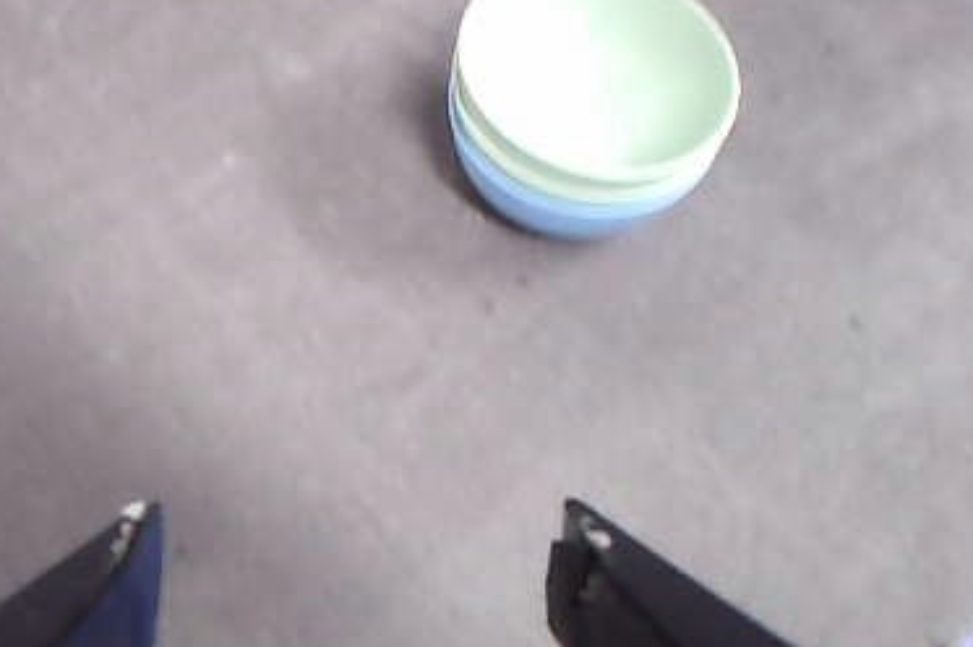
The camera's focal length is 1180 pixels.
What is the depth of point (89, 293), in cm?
58.9
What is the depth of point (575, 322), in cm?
59.3
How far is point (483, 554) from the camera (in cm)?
52.7
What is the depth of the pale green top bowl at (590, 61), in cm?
60.4
